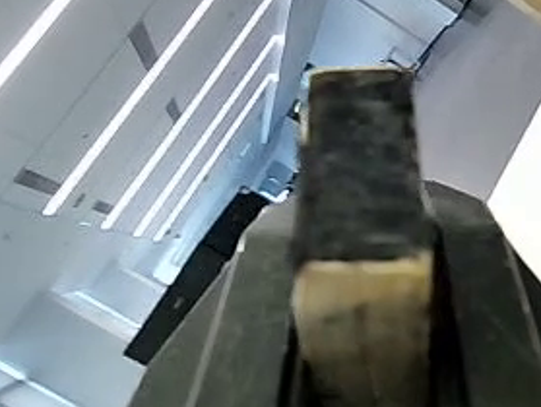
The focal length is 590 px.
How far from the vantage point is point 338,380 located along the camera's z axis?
6.9 centimetres

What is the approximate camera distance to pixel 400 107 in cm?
7.0

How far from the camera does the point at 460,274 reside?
0.066m

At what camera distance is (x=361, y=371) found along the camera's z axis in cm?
6.8
